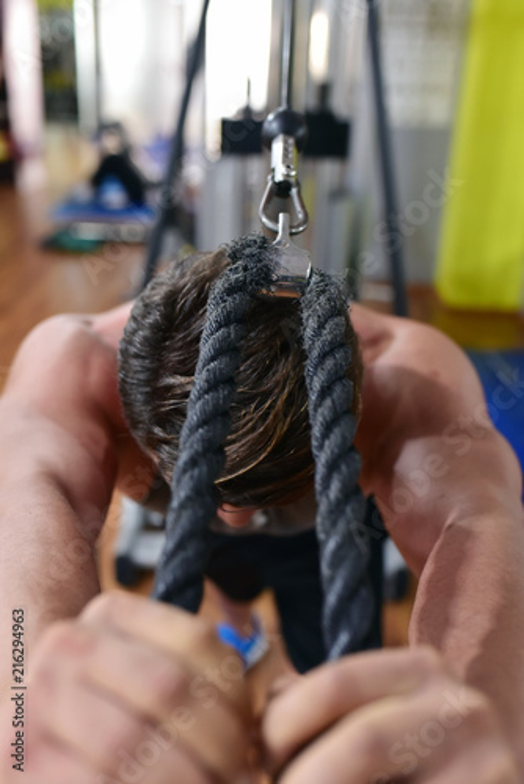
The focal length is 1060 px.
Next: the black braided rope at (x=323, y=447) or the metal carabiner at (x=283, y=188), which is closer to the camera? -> The black braided rope is closer.
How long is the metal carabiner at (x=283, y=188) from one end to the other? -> Best guess, 8.7cm.
